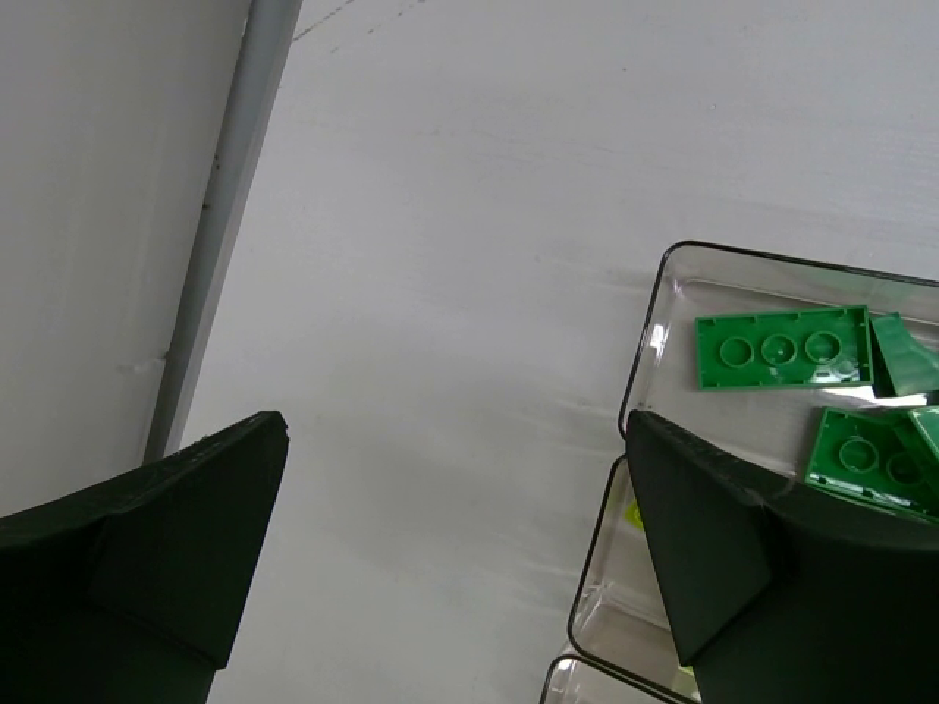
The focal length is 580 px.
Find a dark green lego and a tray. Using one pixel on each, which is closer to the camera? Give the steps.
Dark green lego: pixel (816, 348), depth ≈ 22.8 cm
Tray: pixel (618, 627), depth ≈ 25.4 cm
Compare the depths: 22.8 < 25.4
Closer: dark green lego
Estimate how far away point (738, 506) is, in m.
0.09
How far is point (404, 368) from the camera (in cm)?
31.3
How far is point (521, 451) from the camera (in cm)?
28.3
